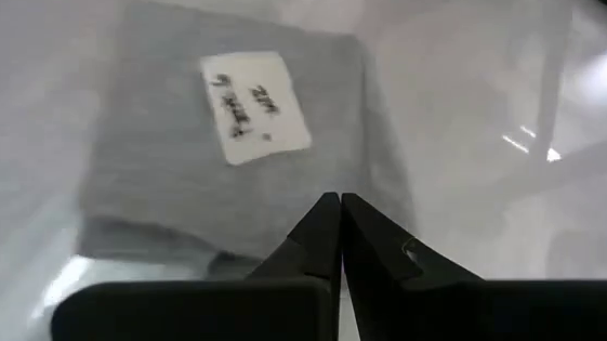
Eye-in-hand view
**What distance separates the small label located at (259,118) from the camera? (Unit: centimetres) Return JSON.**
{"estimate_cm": 17.5}

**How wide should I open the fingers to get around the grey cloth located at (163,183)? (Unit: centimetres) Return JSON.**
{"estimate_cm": 14.7}

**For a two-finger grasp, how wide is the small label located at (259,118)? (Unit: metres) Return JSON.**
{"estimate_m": 0.043}

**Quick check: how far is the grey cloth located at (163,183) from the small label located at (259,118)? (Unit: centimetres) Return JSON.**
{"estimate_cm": 5.5}

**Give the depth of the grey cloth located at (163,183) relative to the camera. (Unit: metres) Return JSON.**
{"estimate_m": 0.147}

